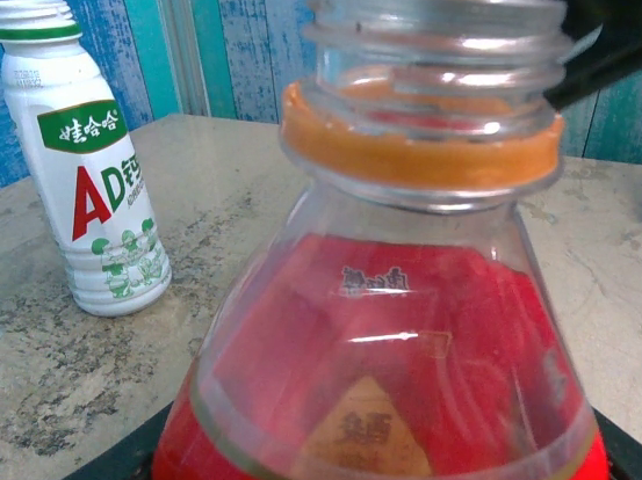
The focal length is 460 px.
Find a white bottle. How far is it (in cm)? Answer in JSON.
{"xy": [65, 113], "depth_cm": 25.0}
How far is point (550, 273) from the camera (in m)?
0.372
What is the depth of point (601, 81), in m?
0.126
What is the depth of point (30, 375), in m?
0.276
